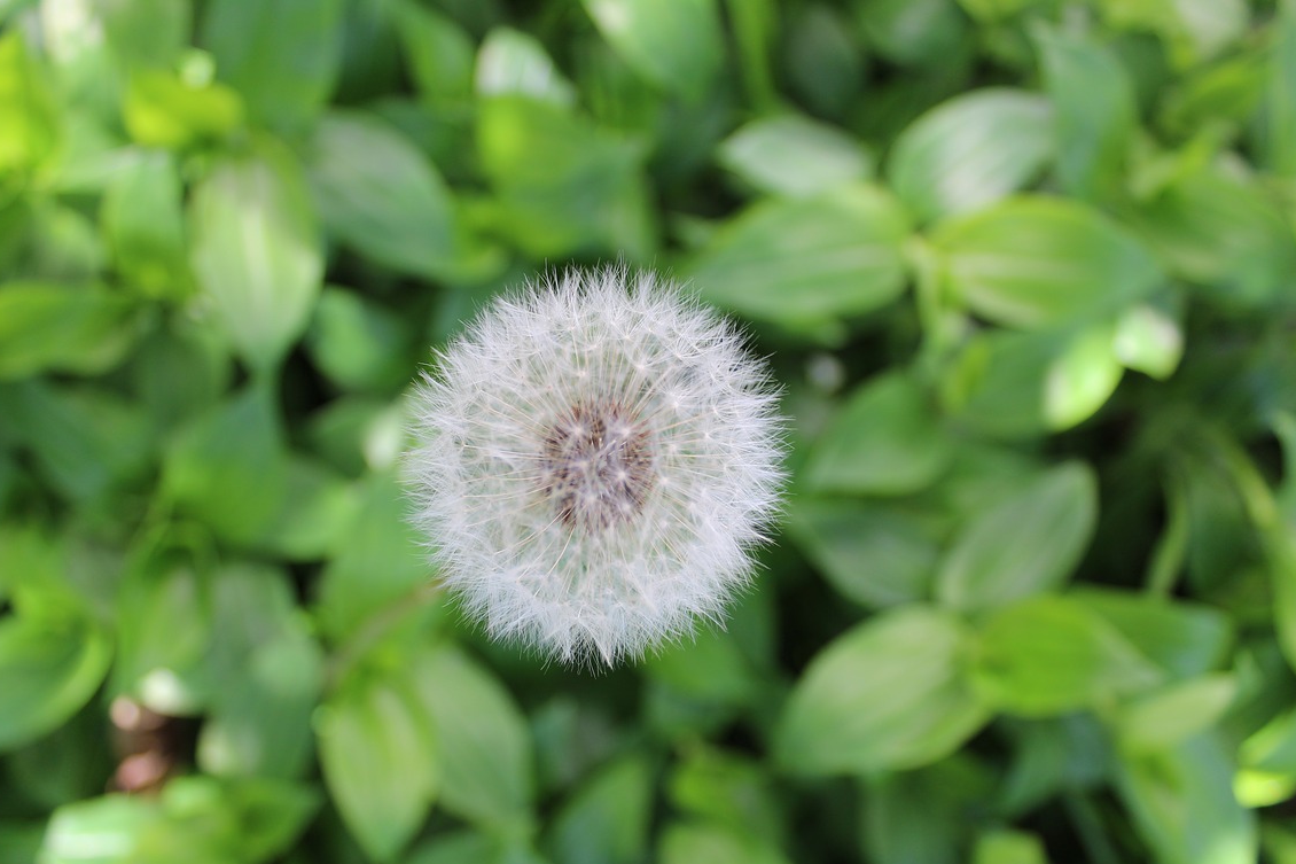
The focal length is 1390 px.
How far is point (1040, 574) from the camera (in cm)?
22.9
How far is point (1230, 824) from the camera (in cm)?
22.2
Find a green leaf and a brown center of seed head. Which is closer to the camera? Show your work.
Green leaf: pixel (1045, 263), depth ≈ 22.0 cm
Brown center of seed head: pixel (595, 466), depth ≈ 15.8 cm
Compare the depths: 15.8 < 22.0
Closer: brown center of seed head
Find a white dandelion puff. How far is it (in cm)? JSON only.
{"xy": [598, 464], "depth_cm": 15.8}
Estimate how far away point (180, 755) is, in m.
0.25
